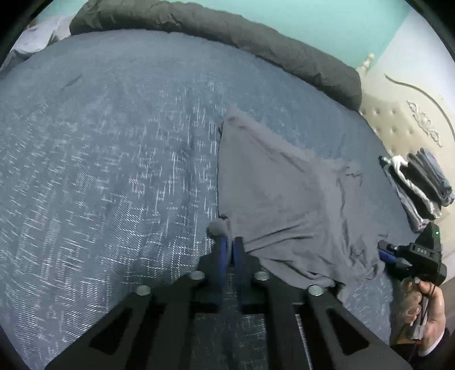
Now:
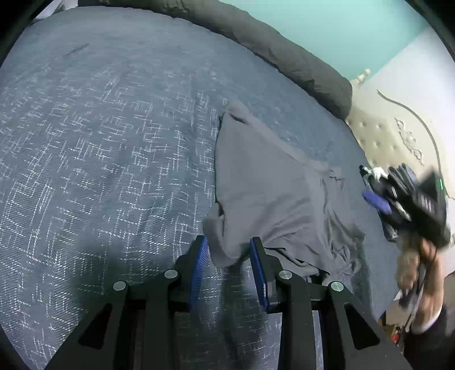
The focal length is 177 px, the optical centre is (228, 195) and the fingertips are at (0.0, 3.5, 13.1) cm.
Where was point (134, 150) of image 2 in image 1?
[131, 178]
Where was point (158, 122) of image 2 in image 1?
[152, 146]
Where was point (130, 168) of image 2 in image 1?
[128, 196]
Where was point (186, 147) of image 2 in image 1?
[182, 168]
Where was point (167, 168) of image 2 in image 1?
[163, 193]
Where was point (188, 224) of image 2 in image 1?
[187, 246]
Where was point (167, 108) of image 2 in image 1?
[162, 129]
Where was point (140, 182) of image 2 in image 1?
[138, 209]
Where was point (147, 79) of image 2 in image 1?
[140, 102]
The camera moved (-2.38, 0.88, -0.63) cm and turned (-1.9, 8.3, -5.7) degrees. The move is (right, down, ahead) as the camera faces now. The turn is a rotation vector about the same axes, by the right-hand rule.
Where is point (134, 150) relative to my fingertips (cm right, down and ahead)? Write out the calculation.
Same point in image 1: (131, 178)
Lens distortion: large, but it mostly cancels out here
Corrected for the turn = (131, 178) rotated by (1.9, -8.3, 5.7) degrees = (97, 158)
Shift in x = 97 - 134 = -37 px
Pixels from centre = 97 - 228 = -131 px
Depth = (focal length · move right - pixels from centre · move ahead) / shift = (177 · (-2.38) - (-131) · (-0.63)) / (-37) = (-421.26 - 82.53) / (-37) = -503.79 / (-37) = 13.6 cm
Right of the camera ≈ -8.3 cm
Down from the camera ≈ -3.9 cm
From the fingertips = (right, down, depth) - fingertips = (-8.3, -3.9, 13.6) - (0.0, 3.5, 13.1) = (-8.3, -7.4, 0.5) cm
Between the fingers? no
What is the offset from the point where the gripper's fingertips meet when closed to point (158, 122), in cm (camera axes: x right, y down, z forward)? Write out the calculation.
Same point in image 1: (152, 146)
Lens distortion: large, but it mostly cancels out here
Corrected for the turn = (152, 146) rotated by (1.9, -8.3, 5.7) degrees = (125, 126)
Shift in x = 125 - 158 = -33 px
Pixels from centre = 125 - 228 = -103 px
Depth = (focal length · move right - pixels from centre · move ahead) / shift = (177 · (-2.38) - (-103) · (-0.63)) / (-33) = (-421.26 - 64.89) / (-33) = -486.15 / (-33) = 14.7 cm
Right of the camera ≈ -6.6 cm
Down from the camera ≈ -6.9 cm
From the fingertips = (right, down, depth) - fingertips = (-6.6, -6.9, 14.7) - (0.0, 3.5, 13.1) = (-6.6, -10.4, 1.6) cm
Between the fingers? no
